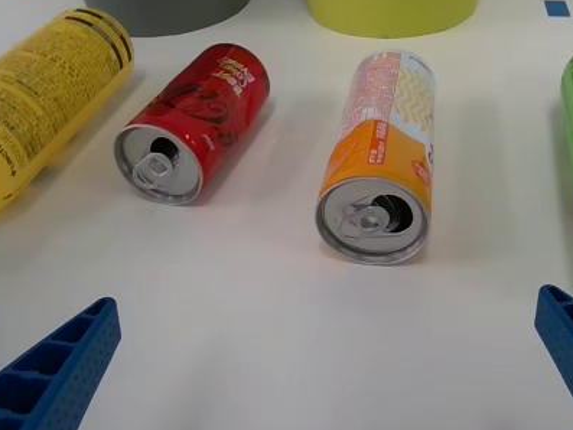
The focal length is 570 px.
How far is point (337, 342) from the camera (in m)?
0.24
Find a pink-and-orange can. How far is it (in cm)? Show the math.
Pixel: (381, 159)
Edge pixels: (333, 149), (431, 165)
Span in the image = sqrt((431 - 333)^2 + (165 - 149)^2) = 99 px
Actual span ≈ 4.8 cm
Distance = focal length * actual span / span in the image = 570 * 4.8 / 99 = 27.6 cm
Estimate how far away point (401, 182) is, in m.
0.25
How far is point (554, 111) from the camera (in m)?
0.37
